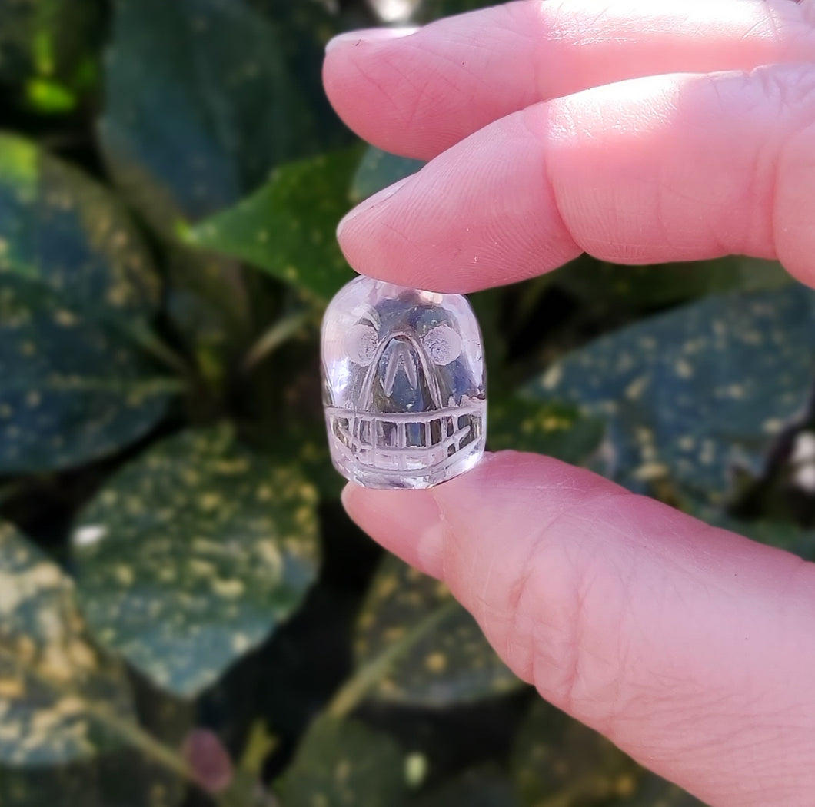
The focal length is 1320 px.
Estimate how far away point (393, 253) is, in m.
0.132
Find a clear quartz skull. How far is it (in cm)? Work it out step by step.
Position in the image: (402, 384)
Endpoints: (387, 283), (418, 487)
Apparent span = sqrt((418 - 387)^2 + (487 - 283)^2) = 206 px
True span ≈ 2.1 cm
Distance = focal length * true span / apparent span = 1320 * 2.1 / 206 = 13.5 cm
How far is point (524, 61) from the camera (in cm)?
14.5
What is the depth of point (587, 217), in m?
0.131
